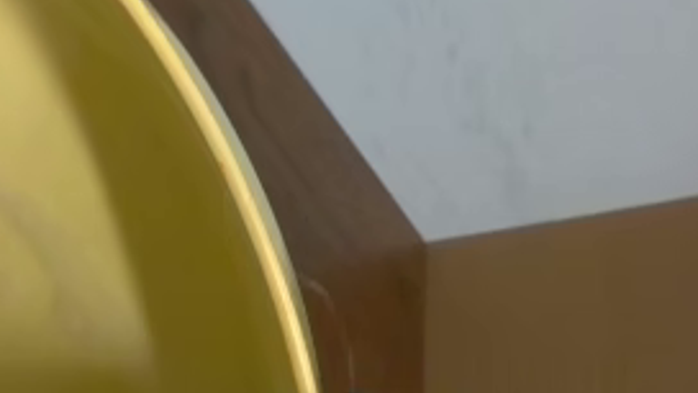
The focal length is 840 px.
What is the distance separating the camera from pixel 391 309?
32.58 inches

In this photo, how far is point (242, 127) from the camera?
24.45 inches

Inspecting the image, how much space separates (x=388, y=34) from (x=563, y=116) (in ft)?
0.632

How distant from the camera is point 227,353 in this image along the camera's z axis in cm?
11.0

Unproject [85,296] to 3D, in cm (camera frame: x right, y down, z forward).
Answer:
(-3.7, 1.4, 11.7)

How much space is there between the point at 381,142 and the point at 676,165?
29.0 centimetres

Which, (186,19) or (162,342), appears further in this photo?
(186,19)

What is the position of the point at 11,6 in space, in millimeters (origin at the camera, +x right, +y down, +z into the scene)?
(-45, -25, 108)

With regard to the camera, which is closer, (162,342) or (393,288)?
(162,342)

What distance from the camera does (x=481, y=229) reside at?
931 millimetres

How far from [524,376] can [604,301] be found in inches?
4.24

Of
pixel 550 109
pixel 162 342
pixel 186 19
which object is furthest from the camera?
pixel 550 109

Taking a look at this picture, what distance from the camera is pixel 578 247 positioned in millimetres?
884

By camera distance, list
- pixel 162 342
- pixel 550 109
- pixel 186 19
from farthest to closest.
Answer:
1. pixel 550 109
2. pixel 186 19
3. pixel 162 342

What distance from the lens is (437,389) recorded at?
86.1 cm

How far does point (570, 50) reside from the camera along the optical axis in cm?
70.9

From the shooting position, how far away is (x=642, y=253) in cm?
85.4

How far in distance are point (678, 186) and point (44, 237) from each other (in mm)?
832

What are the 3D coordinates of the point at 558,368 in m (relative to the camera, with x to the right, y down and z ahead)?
(0.200, 0.165, 0.825)

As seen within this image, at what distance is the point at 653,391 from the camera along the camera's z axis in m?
0.779

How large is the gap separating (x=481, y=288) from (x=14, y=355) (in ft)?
2.649

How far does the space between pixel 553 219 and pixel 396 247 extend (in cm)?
17.6
